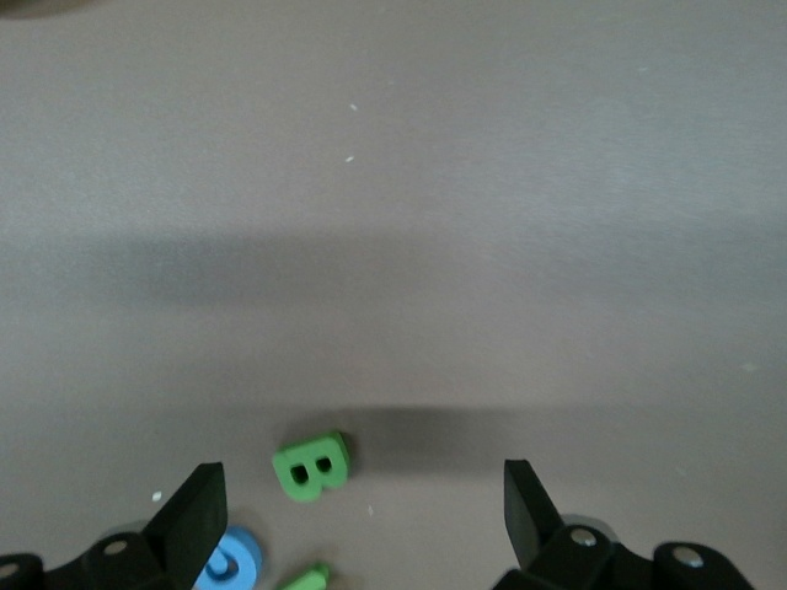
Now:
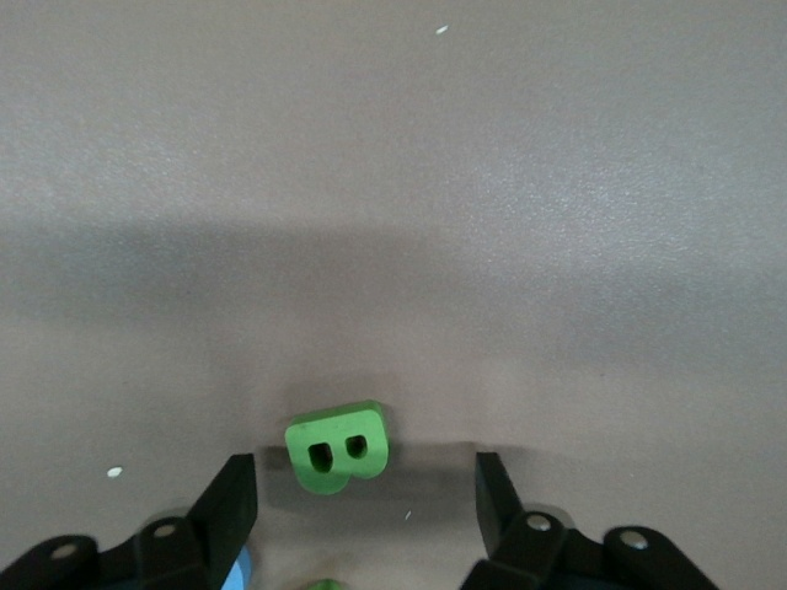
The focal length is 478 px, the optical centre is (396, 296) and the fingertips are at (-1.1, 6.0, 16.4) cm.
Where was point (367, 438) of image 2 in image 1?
[331, 460]
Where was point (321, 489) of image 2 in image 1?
[301, 497]
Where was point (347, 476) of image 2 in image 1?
[319, 487]
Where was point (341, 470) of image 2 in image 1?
[314, 483]
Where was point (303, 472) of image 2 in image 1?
[287, 485]
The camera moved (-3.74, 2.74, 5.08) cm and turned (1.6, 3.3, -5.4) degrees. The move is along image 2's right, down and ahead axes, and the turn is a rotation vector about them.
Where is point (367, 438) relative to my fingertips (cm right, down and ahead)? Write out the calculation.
Match in image 1: (331, 460)
Lens distortion: small
With the camera's turn undone = (331, 460) rotated by (-1.6, -3.3, 5.4) degrees = (286, 469)
Shift in x = 286 - 367 = -81 px
Pixels from centre = 286 - 396 = -110 px
Depth = (focal length × move right - pixels from centre × move ahead) / shift = (478 × (-3.74) - (-110) × 5.08) / (-81) = (-1787.72 - (-558.8)) / (-81) = -1228.92 / (-81) = 15.2 cm
Right of the camera = (x - centre x) × depth / focal length = (367 - 396) × 15.2 / 478 = -0.9 cm
Down from the camera = (y - centre y) × depth / focal length = (438 - 296) × 15.2 / 478 = 4.5 cm
From the fingertips = (right, down, depth) - fingertips = (-0.9, 4.5, 15.2) - (-1.1, 6.0, 16.4) = (0.2, -1.5, -1.2) cm
Between the fingers? maybe
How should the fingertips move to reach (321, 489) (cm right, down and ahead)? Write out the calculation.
Match in image 1: (301, 497)
Lens distortion: small
With the camera's turn undone = (301, 497) rotated by (-1.6, -3.3, 5.4) degrees = (251, 504)
Shift in x = 251 - 321 = -70 px
Pixels from centre = 251 - 396 = -145 px
Depth = (focal length × move right - pixels from centre × move ahead) / shift = (478 × (-3.74) - (-145) × 5.08) / (-70) = (-1787.72 - (-736.6)) / (-70) = -1051.12 / (-70) = 15.0 cm
Right of the camera = (x - centre x) × depth / focal length = (321 - 396) × 15.0 / 478 = -2.4 cm
Down from the camera = (y - centre y) × depth / focal length = (489 - 296) × 15.0 / 478 = 6.1 cm
From the fingertips = (right, down, depth) - fingertips = (-2.4, 6.1, 15.0) - (-1.1, 6.0, 16.4) = (-1.3, 0.1, -1.4) cm
Between the fingers? yes
